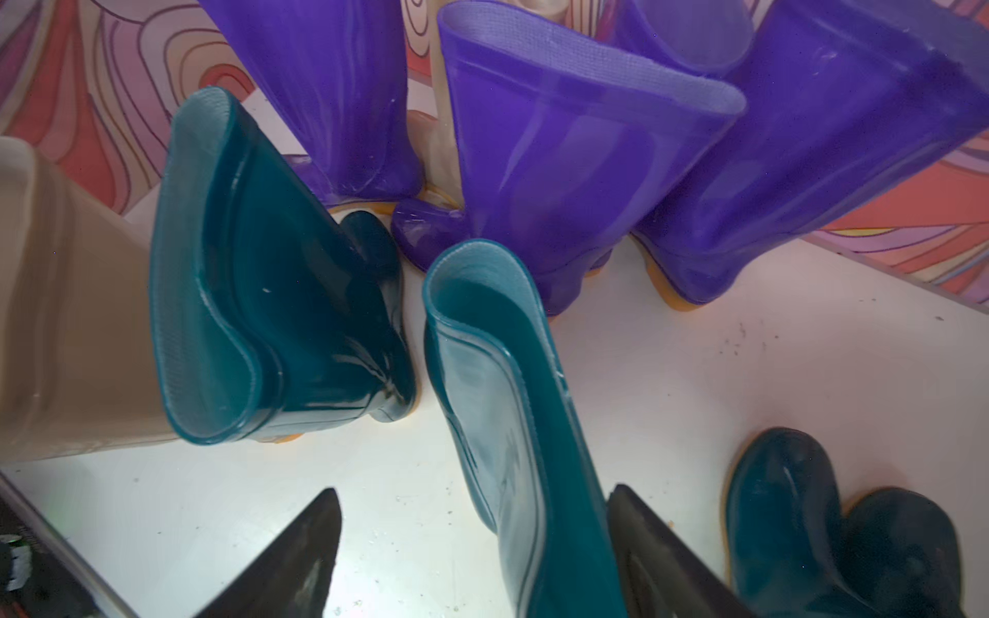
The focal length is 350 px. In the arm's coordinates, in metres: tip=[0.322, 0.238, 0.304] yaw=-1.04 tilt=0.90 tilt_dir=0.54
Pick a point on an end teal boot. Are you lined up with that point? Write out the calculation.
End teal boot: at (496, 372)
Spot straight below the gripper: (483, 488)
Offset right in the picture ≈ 0.006 m
Offset up in the picture ≈ 0.045 m
Picture right, in the arm's axes = (cos(yaw), sin(yaw)) = (cos(-1.04), sin(-1.04)) = (0.506, -0.862)
Picture up, in the arm's axes = (-sin(yaw), cos(yaw)) = (0.862, 0.506)
Move = offset right × picture right + offset up × picture up = 0.006 × (0.506, -0.862) + 0.045 × (0.862, 0.506) = (0.042, 0.018) m
New position = tip + move = (0.322, 0.238) + (0.042, 0.018) = (0.364, 0.256) m
Length of the move = √(0.042² + 0.018²) = 0.046 m
Lined up (within 0.02 m)? 0.046 ≥ 0.02, so no
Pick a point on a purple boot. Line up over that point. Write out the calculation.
Purple boot: at (582, 125)
Spot straight below the gripper: (483, 488)
Offset right in the picture ≈ 0.060 m
Offset up in the picture ≈ 0.186 m
Picture right, in the arm's axes = (cos(yaw), sin(yaw)) = (cos(-1.04), sin(-1.04)) = (0.506, -0.862)
Picture up, in the arm's axes = (-sin(yaw), cos(yaw)) = (0.862, 0.506)
Move = offset right × picture right + offset up × picture up = 0.060 × (0.506, -0.862) + 0.186 × (0.862, 0.506) = (0.191, 0.042) m
New position = tip + move = (0.322, 0.238) + (0.191, 0.042) = (0.513, 0.280) m
Length of the move = √(0.191² + 0.042²) = 0.196 m
Lined up already (within 0.02 m)? 0.196 ≥ 0.02, so no
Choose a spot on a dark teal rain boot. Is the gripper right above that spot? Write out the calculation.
Dark teal rain boot: at (781, 500)
Spot straight below the gripper: (483, 488)
Offset right in the picture ≈ 0.260 m
Offset up in the picture ≈ -0.005 m
Picture right, in the arm's axes = (cos(yaw), sin(yaw)) = (cos(-1.04), sin(-1.04)) = (0.506, -0.862)
Picture up, in the arm's axes = (-sin(yaw), cos(yaw)) = (0.862, 0.506)
Move = offset right × picture right + offset up × picture up = 0.260 × (0.506, -0.862) + (-0.005) × (0.862, 0.506) = (0.127, -0.227) m
New position = tip + move = (0.322, 0.238) + (0.127, -0.227) = (0.449, 0.011) m
Length of the move = √(0.127² + (-0.227)²) = 0.260 m
Lined up (within 0.02 m)? 0.260 ≥ 0.02, so no
